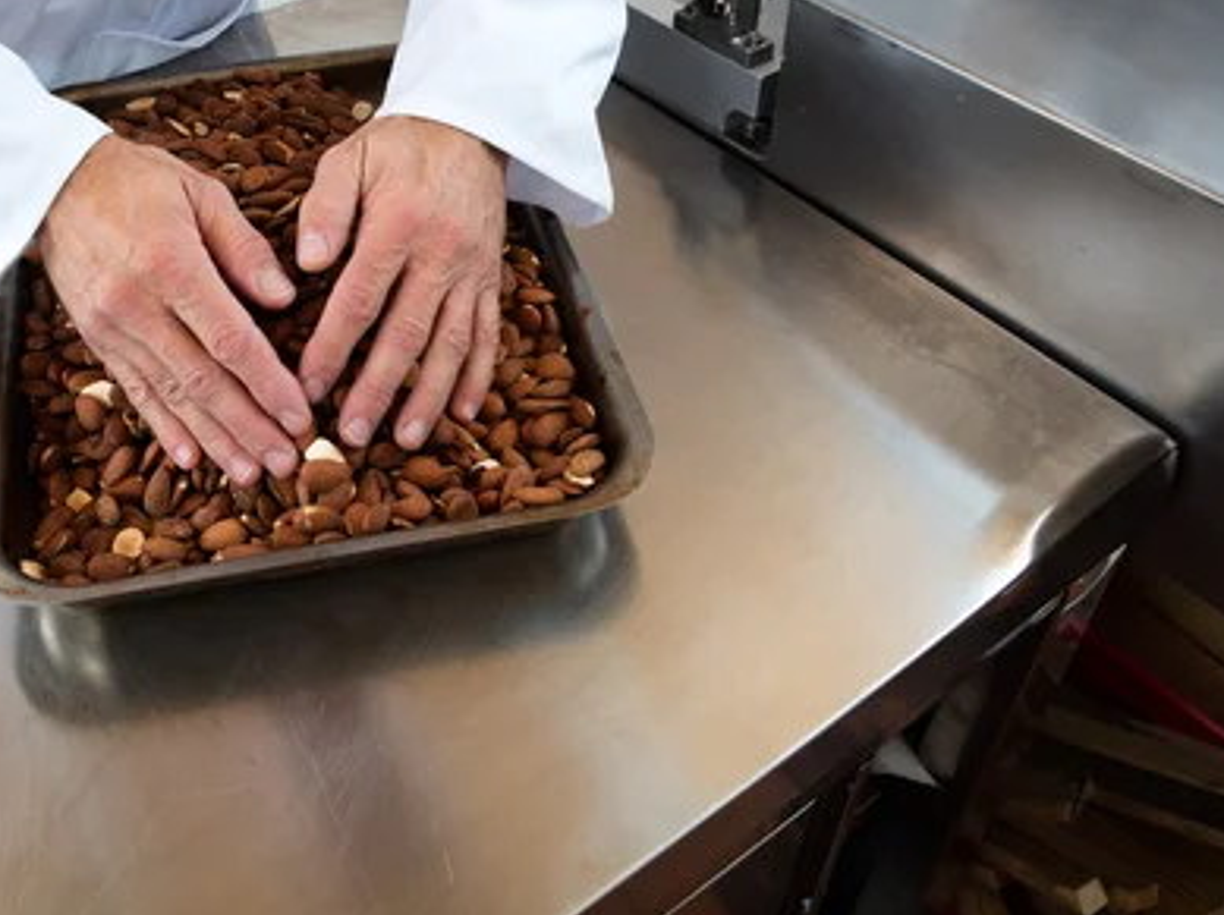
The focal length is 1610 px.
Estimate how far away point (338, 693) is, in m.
0.78
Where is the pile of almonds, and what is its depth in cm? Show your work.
Pixel: (331, 479)
Edges: (23, 391), (577, 372)
Span in pixels = √((577 - 23)² + (391 - 372)²) = 554 px
Actual span ≈ 28.6 cm
Distance from the camera = focal length × actual span / span in pixels = 1610 × 28.6 / 554 = 83.1 cm
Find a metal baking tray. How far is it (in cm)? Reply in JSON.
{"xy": [7, 410], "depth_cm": 84.1}
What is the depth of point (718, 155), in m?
1.11
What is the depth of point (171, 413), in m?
0.81
